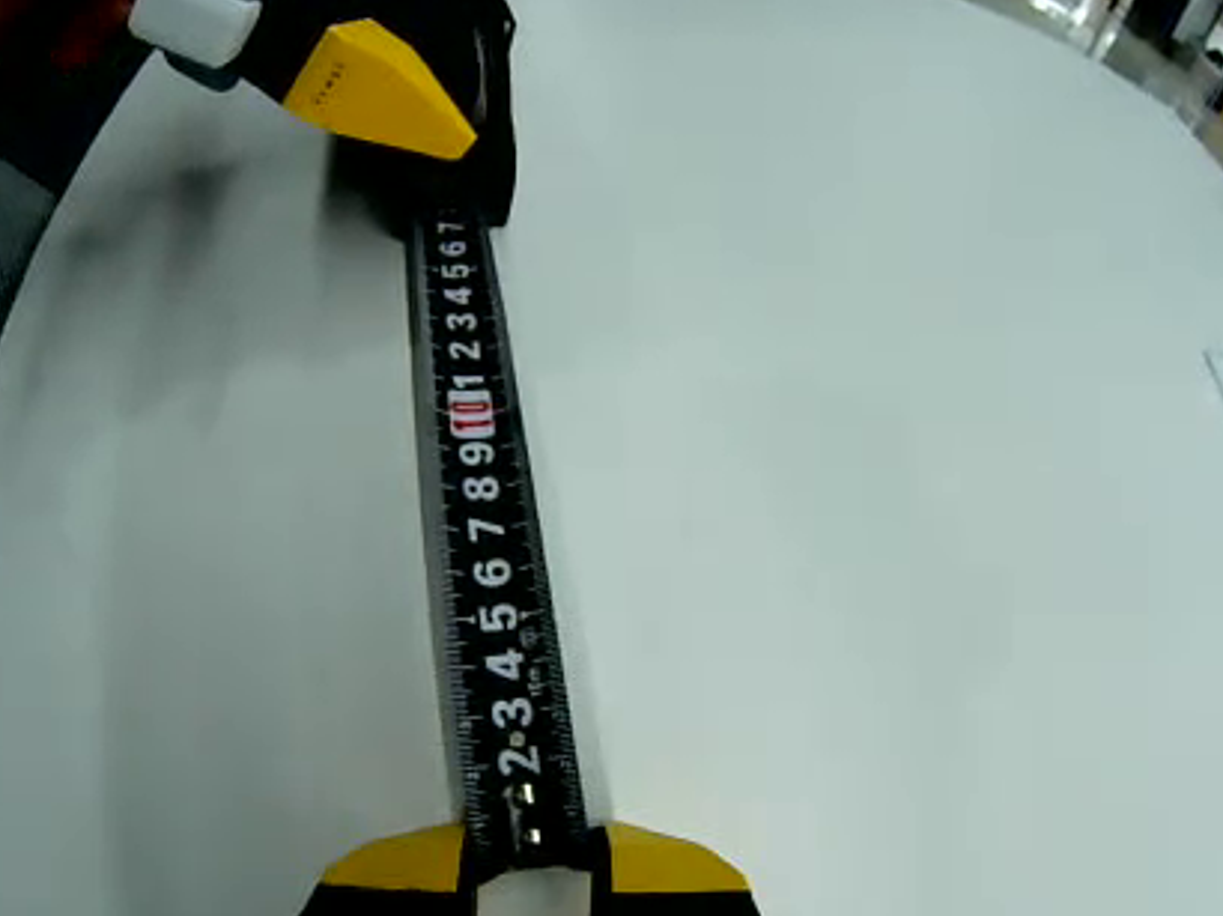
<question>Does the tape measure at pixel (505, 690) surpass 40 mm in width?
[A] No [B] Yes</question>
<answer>A</answer>
